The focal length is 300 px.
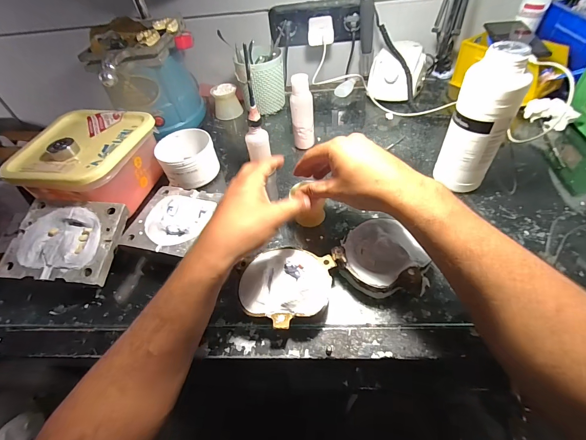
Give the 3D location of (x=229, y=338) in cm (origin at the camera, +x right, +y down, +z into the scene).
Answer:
(-7.1, 13.3, 33.6)

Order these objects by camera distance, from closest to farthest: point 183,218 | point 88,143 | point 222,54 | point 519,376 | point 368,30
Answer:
point 519,376 → point 183,218 → point 88,143 → point 368,30 → point 222,54

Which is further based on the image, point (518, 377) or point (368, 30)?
point (368, 30)

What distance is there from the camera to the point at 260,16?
65.4 centimetres

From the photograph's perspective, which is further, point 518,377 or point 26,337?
point 26,337

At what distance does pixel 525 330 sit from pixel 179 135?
527 millimetres

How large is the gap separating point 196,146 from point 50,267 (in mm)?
265

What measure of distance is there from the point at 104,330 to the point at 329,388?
0.37 meters

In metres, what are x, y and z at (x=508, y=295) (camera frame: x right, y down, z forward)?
(0.166, 0.058, 0.230)

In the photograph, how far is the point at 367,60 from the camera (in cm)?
66.2

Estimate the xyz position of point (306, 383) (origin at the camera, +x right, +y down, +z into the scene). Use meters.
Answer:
(0.023, 0.289, 0.527)

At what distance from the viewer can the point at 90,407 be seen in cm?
23.4

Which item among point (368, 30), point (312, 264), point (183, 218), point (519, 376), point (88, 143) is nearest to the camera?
point (519, 376)

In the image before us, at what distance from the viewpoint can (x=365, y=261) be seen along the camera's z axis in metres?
0.36

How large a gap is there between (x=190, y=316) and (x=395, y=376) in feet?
1.33

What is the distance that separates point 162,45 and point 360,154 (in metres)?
0.44

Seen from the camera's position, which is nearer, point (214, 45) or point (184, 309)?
point (184, 309)

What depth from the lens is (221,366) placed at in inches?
19.95

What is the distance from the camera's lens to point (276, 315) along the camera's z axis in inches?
12.69

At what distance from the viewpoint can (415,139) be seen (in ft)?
1.80

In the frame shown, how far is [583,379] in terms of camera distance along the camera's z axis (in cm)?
19.9

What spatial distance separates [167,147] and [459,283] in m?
0.46

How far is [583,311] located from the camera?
211mm
